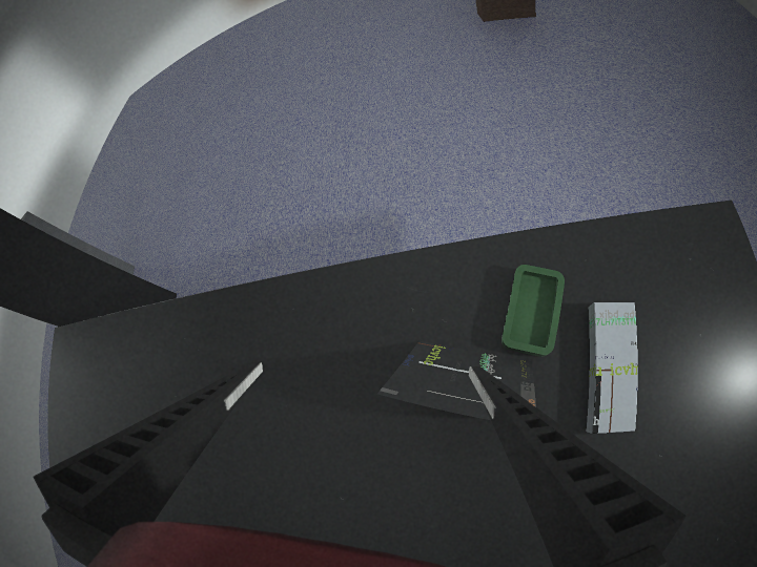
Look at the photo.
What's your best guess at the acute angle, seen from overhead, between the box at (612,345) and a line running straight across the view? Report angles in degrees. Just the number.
83
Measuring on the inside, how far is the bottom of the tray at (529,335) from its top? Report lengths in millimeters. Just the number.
10
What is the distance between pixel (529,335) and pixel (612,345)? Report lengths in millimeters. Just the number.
91
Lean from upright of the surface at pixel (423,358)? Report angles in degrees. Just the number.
29
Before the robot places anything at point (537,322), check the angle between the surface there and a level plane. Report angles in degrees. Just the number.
0
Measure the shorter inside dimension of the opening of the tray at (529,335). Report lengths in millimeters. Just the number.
41
